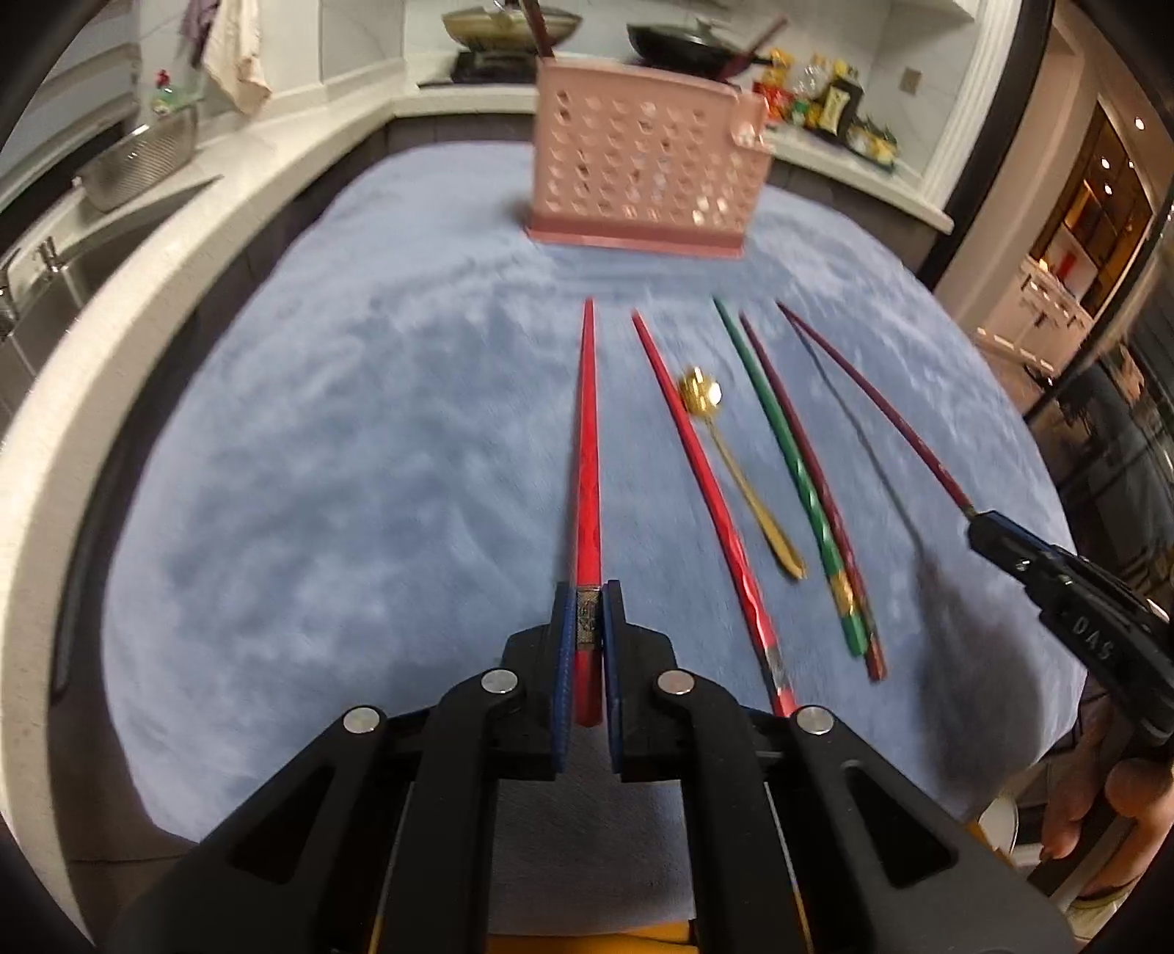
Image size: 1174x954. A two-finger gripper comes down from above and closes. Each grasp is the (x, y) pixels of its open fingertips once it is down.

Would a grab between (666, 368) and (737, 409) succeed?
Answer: Yes

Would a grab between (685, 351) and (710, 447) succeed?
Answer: Yes

